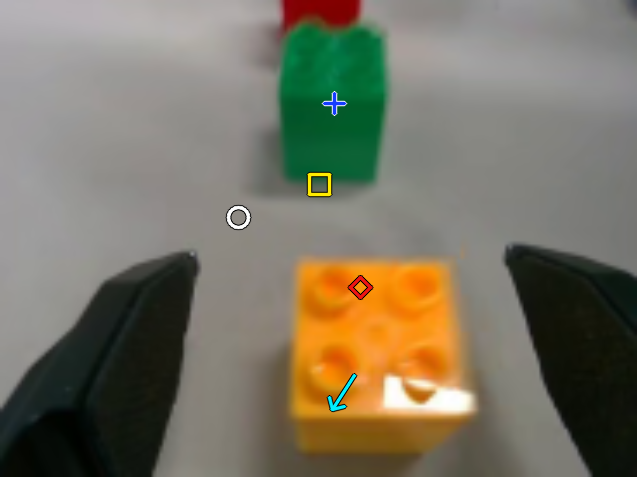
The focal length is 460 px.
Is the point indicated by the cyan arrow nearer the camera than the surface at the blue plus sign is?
Yes
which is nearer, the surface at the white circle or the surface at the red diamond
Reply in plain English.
Measured from the camera, the closer of the surface at the white circle and the surface at the red diamond is the surface at the red diamond.
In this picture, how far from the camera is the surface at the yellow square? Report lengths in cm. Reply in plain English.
The camera sees the surface at the yellow square at a depth of 14.9 cm.
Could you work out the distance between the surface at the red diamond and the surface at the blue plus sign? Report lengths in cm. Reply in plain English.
The straight-line distance between the surface at the red diamond and the surface at the blue plus sign is 6.0 cm.
